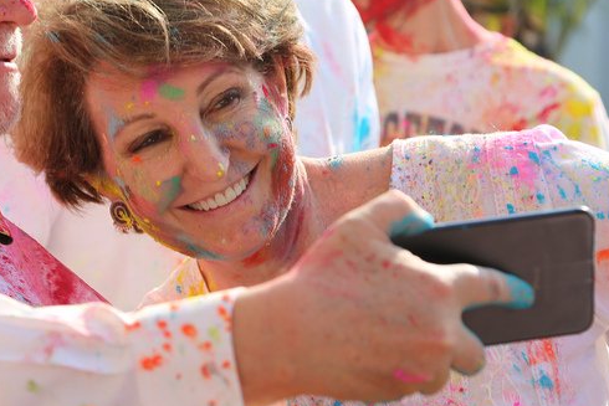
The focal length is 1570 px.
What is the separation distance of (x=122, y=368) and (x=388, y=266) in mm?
260

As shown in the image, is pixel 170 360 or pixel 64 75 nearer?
pixel 170 360

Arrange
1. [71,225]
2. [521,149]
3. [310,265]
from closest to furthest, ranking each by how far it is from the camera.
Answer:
[310,265], [521,149], [71,225]

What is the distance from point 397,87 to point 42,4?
2.02 metres

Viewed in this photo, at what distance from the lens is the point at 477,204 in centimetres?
211

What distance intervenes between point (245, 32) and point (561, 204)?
0.49m

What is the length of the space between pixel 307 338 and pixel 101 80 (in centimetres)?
89

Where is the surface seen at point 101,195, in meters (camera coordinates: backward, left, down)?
(-2.39, 0.31, -0.01)

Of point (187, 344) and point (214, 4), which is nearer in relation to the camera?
point (187, 344)

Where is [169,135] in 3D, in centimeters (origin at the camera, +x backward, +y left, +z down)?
(-217, 19, -9)

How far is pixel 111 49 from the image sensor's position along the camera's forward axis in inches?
83.9

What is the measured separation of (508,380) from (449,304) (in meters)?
0.72

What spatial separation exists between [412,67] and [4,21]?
85.4 inches

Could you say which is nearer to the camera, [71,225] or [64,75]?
[64,75]

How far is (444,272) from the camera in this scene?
4.66 ft

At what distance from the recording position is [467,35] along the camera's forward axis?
418 cm

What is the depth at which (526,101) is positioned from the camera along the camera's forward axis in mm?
3921

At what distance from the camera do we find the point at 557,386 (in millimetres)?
2117

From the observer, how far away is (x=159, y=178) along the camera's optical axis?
7.19ft

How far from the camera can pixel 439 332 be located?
1.39m

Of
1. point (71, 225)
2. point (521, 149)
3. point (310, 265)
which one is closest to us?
point (310, 265)

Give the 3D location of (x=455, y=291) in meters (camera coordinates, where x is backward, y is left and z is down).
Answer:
(-1.42, -0.14, 0.08)

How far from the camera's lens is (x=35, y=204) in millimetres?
3142
